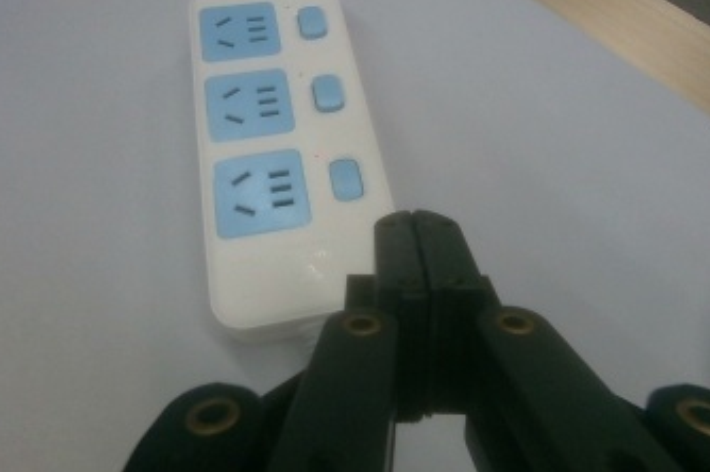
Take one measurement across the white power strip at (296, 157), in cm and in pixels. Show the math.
Actual size: about 6.9 cm
Opposite edges: (201, 166), (378, 151)
Size in the image = sqrt((378 - 201)^2 + (166 - 151)^2) = 178 px
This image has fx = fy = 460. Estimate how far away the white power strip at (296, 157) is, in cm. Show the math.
Distance from the camera = focal length * actual size / size in the image = 460 * 6.9 / 178 = 17.8 cm
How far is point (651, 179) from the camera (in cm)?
22.5
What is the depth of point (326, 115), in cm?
19.2
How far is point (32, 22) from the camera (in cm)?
24.0
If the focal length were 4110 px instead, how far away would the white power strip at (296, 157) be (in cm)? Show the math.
Distance from the camera = focal length * actual size / size in the image = 4110 * 6.9 / 178 = 159.3 cm
